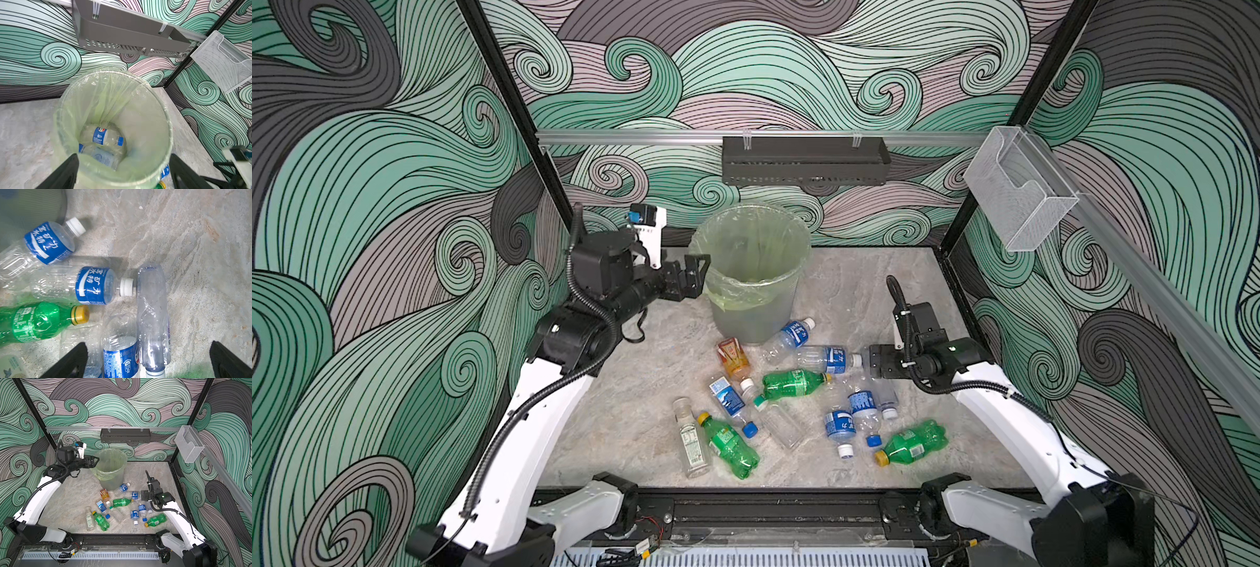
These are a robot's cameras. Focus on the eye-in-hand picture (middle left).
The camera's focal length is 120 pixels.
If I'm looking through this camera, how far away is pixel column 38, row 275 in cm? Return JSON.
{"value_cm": 23.5}
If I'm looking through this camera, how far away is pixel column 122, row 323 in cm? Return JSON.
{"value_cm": 25.7}
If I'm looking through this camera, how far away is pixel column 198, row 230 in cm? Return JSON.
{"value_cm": 25.5}
